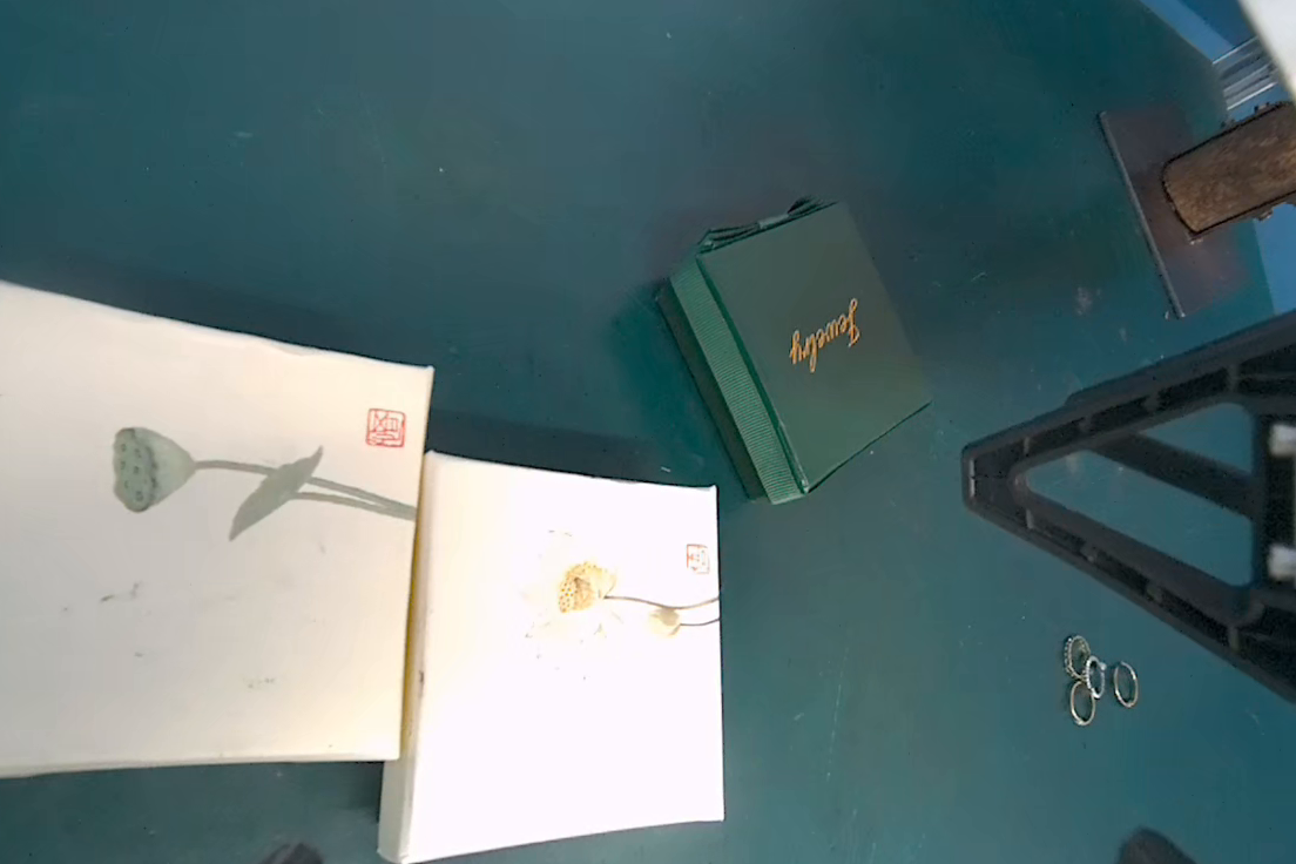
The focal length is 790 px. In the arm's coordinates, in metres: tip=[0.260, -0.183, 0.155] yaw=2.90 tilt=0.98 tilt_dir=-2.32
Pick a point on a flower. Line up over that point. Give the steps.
Flower: at (150, 459)
Spot straight below the gripper: (446, 770)
Error right in the picture: about -0.066 m
Error up in the picture: about 0.058 m
Picture right, in the arm's axes = (cos(yaw), sin(yaw)) = (cos(2.90), sin(2.90)) = (-0.971, 0.239)
Picture up, in the arm's axes = (-sin(yaw), cos(yaw)) = (-0.239, -0.971)
Move = error right * picture right + error up * picture up = -0.066 * (-0.971, 0.239) + 0.058 * (-0.239, -0.971) = (0.050, -0.072) m
New position = tip + move = (0.260, -0.183) + (0.050, -0.072) = (0.310, -0.255) m
Distance to move = sqrt(0.050^2 + (-0.072)^2) = 0.088 m
Lined up already (within 0.02 m)? 0.088 >= 0.02, so no
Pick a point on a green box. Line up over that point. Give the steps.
Green box: at (776, 303)
Spot straight below the gripper: (446, 770)
Error right in the picture: about 0.098 m
Error up in the picture: about 0.132 m
Picture right, in the arm's axes = (cos(yaw), sin(yaw)) = (cos(2.90), sin(2.90)) = (-0.971, 0.239)
Picture up, in the arm's axes = (-sin(yaw), cos(yaw)) = (-0.239, -0.971)
Move = error right * picture right + error up * picture up = 0.098 * (-0.971, 0.239) + 0.132 * (-0.239, -0.971) = (-0.127, -0.105) m
New position = tip + move = (0.260, -0.183) + (-0.127, -0.105) = (0.133, -0.288) m
Distance to move = sqrt((-0.127)^2 + (-0.105)^2) = 0.165 m
Lined up already (within 0.02 m)? 0.165 >= 0.02, so no
